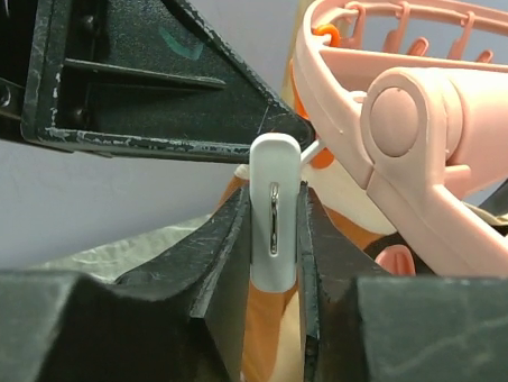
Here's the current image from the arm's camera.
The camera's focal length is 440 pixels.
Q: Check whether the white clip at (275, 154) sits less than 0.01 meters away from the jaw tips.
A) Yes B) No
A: B
